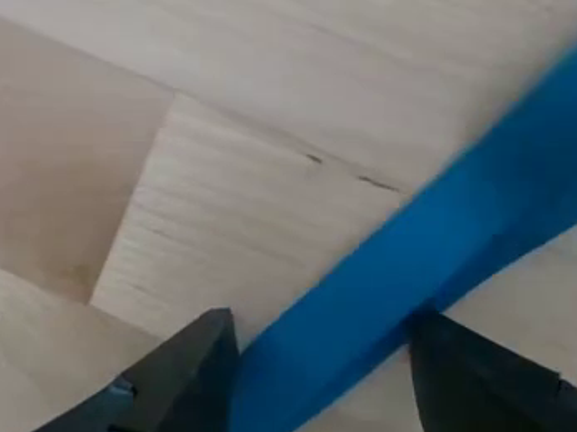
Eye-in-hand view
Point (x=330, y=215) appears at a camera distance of 4in.
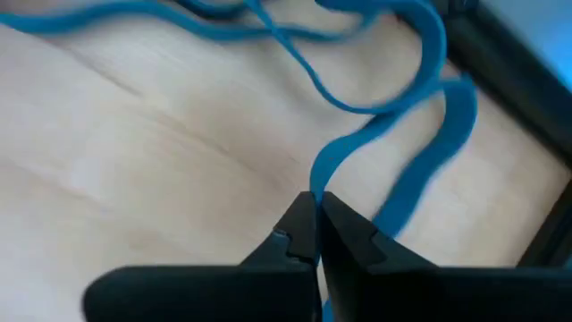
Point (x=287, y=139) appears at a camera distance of 6in.
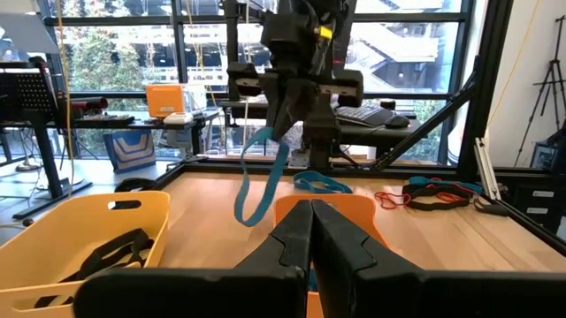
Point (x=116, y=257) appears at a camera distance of 14in.
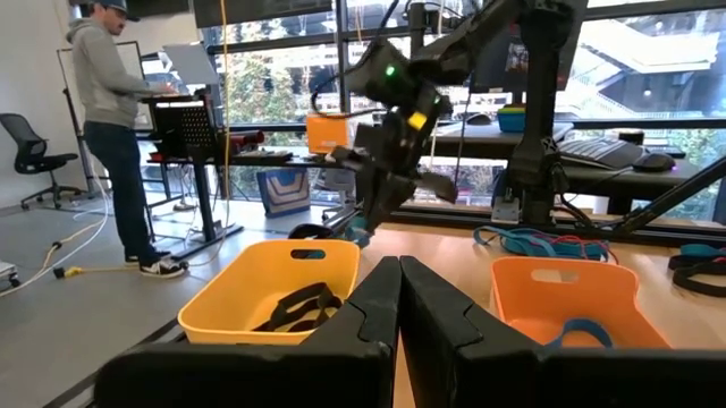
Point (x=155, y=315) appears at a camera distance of 74in.
